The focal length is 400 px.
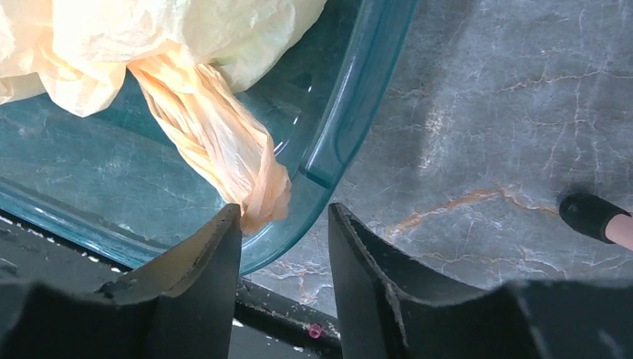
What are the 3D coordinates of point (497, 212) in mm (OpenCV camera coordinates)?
(100, 18, 227)

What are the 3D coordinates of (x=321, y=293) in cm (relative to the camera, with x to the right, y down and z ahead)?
(0.3, 7.5, 26.3)

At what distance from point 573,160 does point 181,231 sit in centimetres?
24.0

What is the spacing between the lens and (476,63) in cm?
20.9

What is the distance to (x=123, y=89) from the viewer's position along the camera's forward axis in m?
0.253

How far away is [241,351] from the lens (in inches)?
11.23

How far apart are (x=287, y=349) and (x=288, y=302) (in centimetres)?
3.4

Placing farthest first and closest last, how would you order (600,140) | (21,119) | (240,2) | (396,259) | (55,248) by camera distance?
(55,248), (21,119), (600,140), (240,2), (396,259)

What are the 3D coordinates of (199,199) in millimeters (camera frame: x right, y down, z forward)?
(-80, 14, 263)

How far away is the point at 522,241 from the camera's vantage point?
0.228m

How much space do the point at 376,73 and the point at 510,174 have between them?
11.4 cm

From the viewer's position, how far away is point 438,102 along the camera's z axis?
218mm

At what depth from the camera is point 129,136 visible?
0.859ft

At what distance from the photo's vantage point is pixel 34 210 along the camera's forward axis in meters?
0.297

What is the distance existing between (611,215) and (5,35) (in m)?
0.268

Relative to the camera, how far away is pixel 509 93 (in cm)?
21.0

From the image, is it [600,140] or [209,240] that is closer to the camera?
[209,240]

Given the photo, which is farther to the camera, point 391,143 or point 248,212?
point 391,143

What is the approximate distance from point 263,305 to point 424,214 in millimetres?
129

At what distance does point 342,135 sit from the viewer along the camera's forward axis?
0.511 feet

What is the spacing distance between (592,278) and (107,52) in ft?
0.857

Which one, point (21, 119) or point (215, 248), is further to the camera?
point (21, 119)

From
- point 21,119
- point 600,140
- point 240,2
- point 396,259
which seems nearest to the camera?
point 396,259
